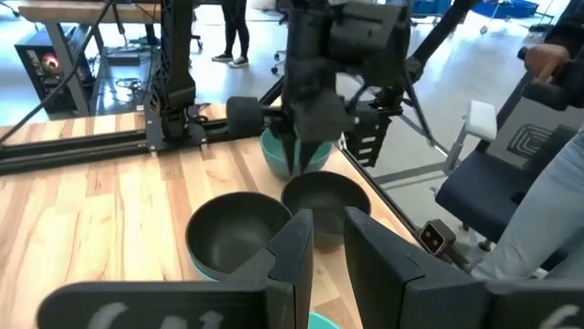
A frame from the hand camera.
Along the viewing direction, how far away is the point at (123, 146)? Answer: around 0.67 metres
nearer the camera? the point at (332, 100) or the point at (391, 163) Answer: the point at (332, 100)
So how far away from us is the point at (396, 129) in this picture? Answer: around 2.53 metres
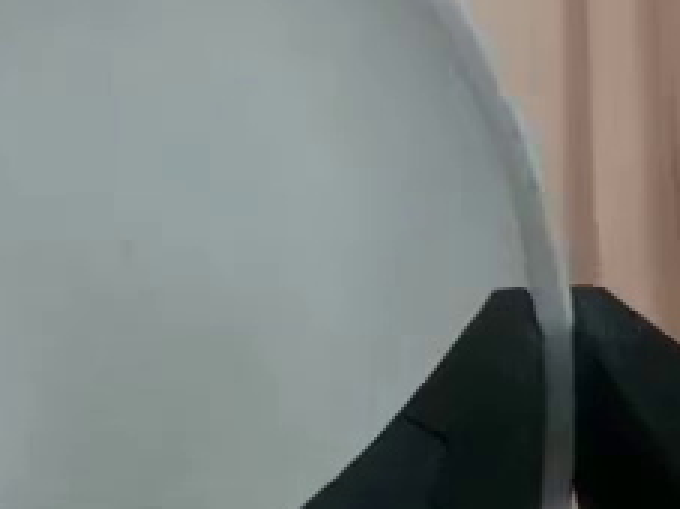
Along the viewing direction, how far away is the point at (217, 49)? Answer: around 0.12 metres
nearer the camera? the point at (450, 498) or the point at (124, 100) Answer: the point at (450, 498)
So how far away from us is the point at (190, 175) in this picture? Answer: around 0.14 metres
